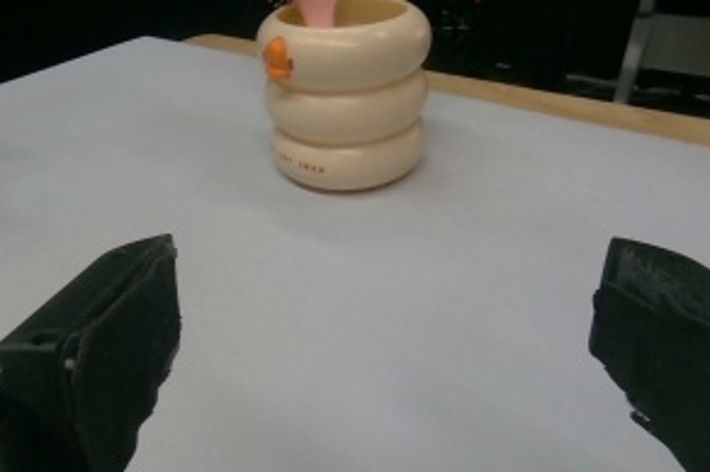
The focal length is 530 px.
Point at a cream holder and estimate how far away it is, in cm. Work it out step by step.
Location: (346, 86)
Endpoints: (266, 92), (426, 92)
Apparent size = 426 - 266 = 160 px
True size: about 9.5 cm
Depth = focal length * true size / apparent size = 530 * 9.5 / 160 = 31.5 cm
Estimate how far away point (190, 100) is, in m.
0.47
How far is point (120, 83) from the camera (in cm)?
52.5
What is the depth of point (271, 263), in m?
0.28
